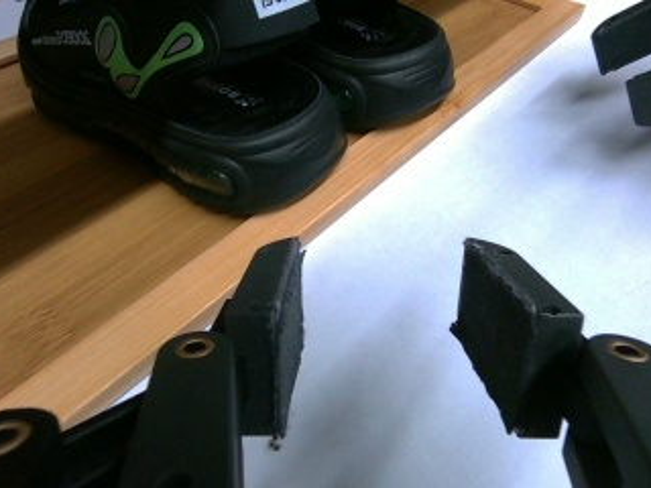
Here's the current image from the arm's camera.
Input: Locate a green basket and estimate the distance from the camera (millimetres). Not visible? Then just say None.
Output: None
